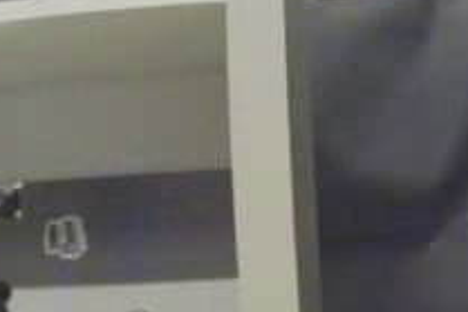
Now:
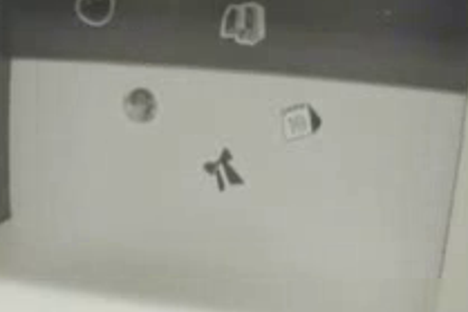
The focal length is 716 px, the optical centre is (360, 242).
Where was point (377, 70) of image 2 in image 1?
[199, 266]
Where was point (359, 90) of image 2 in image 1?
[186, 289]
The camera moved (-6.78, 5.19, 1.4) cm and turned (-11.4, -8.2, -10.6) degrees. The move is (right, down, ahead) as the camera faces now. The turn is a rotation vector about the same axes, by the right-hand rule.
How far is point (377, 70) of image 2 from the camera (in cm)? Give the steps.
In image 1: (199, 266)
Lens distortion: too large to triangulate
Depth ≈ 72.2 cm
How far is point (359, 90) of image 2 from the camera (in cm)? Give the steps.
In image 1: (186, 289)
Lens distortion: too large to triangulate
Depth ≈ 73.0 cm
